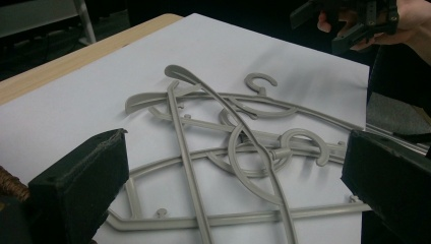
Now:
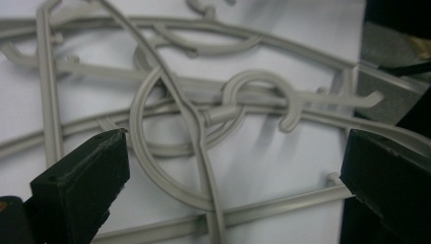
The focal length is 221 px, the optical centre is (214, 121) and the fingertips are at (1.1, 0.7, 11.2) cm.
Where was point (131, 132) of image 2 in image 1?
[229, 159]
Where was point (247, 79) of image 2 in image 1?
[294, 134]
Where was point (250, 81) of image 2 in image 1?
[295, 135]
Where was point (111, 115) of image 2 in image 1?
[213, 150]
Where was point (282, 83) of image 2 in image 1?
[316, 137]
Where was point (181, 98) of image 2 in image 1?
[256, 141]
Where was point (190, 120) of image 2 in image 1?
[263, 155]
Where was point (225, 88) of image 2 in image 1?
[281, 138]
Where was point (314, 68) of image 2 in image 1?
[335, 129]
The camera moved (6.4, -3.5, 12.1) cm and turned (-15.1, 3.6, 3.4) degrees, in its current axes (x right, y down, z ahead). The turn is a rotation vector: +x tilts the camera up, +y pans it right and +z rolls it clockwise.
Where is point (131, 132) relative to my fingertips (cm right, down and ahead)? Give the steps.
Same point in image 1: (229, 159)
Lens distortion: small
Corrected for the turn = (229, 159) rotated by (15.1, -3.6, -3.4) degrees = (215, 100)
Shift in x = 215 - 131 = 84 px
Pixels from centre = 215 - 214 = 1 px
Depth = (focal length · move right - pixels from centre · move ahead) / shift = (221 · 6.4 - 1 · 12.1) / 84 = (1414.4 - 12.1) / 84 = 1402.3 / 84 = 16.7 cm
Right of the camera = (x - centre x) · depth / focal length = (131 - 214) · 16.7 / 221 = -6.3 cm
Down from the camera = (y - centre y) · depth / focal length = (132 - 121) · 16.7 / 221 = 0.8 cm
From the fingertips = (right, down, depth) - fingertips = (-6.3, 0.8, 16.7) - (1.1, 0.7, 11.2) = (-7.4, 0.1, 5.5) cm
Between the fingers? no
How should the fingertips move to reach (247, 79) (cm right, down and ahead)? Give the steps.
Same point in image 1: (294, 134)
Lens distortion: small
Corrected for the turn = (294, 134) rotated by (15.1, -3.6, -3.4) degrees = (279, 71)
Shift in x = 279 - 247 = 32 px
Pixels from centre = 279 - 214 = 65 px
Depth = (focal length · move right - pixels from centre · move ahead) / shift = (221 · 6.4 - 65 · 12.1) / 32 = (1414.4 - 786.5) / 32 = 627.9 / 32 = 19.6 cm
Right of the camera = (x - centre x) · depth / focal length = (247 - 214) · 19.6 / 221 = 2.9 cm
Down from the camera = (y - centre y) · depth / focal length = (79 - 121) · 19.6 / 221 = -3.7 cm
From the fingertips = (right, down, depth) - fingertips = (2.9, -3.7, 19.6) - (1.1, 0.7, 11.2) = (1.8, -4.4, 8.4) cm
Between the fingers? no
